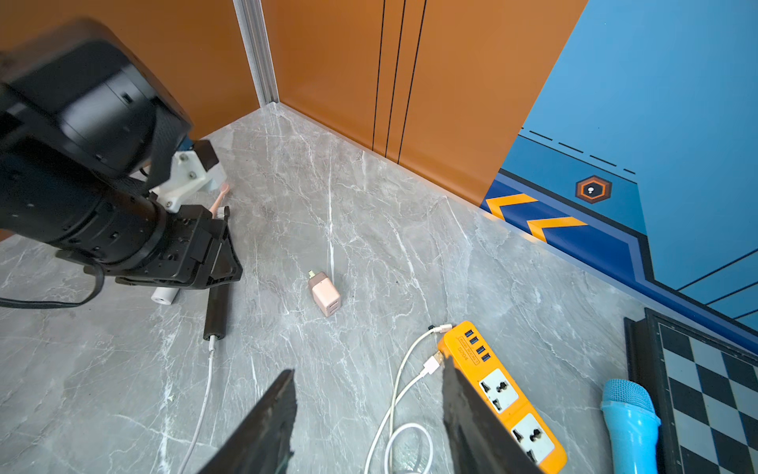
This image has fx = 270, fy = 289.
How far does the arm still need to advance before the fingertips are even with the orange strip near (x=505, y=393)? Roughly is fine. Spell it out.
One hundred thirty-seven millimetres.
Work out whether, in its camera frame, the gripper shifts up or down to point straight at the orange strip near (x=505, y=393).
Down.
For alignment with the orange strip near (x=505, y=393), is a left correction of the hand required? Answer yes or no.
No.
